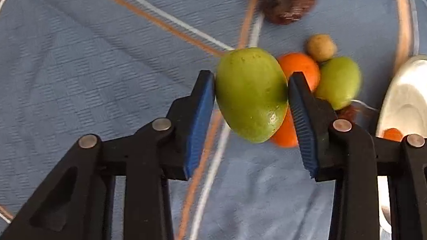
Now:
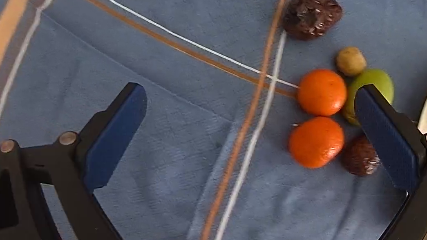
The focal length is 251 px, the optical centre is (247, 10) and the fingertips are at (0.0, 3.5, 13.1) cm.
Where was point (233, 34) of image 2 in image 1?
[212, 13]
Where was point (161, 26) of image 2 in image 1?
[142, 1]
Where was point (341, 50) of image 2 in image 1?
[314, 36]
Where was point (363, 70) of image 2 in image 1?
[332, 57]
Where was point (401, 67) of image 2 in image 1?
[364, 57]
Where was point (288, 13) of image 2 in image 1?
out of view
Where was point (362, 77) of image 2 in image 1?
[331, 63]
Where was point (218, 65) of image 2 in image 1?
[197, 43]
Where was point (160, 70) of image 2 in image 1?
[140, 46]
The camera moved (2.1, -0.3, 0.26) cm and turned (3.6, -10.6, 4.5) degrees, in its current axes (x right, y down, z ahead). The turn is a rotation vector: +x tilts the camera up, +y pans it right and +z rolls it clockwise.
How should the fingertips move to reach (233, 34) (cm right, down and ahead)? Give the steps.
In image 1: (212, 13)
Lens distortion: small
Corrected for the turn = (212, 13) rotated by (-3.6, 10.6, -4.5) degrees = (260, 30)
Disparity in x = 260 - 233 = 27 px
Pixels from centre = 260 - 247 = 13 px
Depth = (focal length · move right - pixels from centre · move ahead) / disparity = (251 · 2.1 - 13 · 0.26) / 27 = (527.1 - 3.38) / 27 = 523.72 / 27 = 19.4 cm
Right of the camera = (x - centre x) · depth / focal length = (233 - 247) · 19.4 / 251 = -1.1 cm
Down from the camera = (y - centre y) · depth / focal length = (34 - 10) · 19.4 / 251 = 1.9 cm
Offset = (right, down, depth) - fingertips = (-1.1, 1.9, 19.4) - (0.0, 3.5, 13.1) = (-1.1, -1.6, 6.3) cm
Between the fingers? no
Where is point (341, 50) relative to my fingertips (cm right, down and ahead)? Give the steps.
In image 1: (314, 36)
Lens distortion: too large to triangulate
Depth by eye ≈ 19.8 cm
Right of the camera ≈ 7.9 cm
Down from the camera ≈ 3.4 cm
Offset = (right, down, depth) - fingertips = (7.9, 3.4, 19.8) - (0.0, 3.5, 13.1) = (7.9, -0.1, 6.7) cm
Between the fingers? no
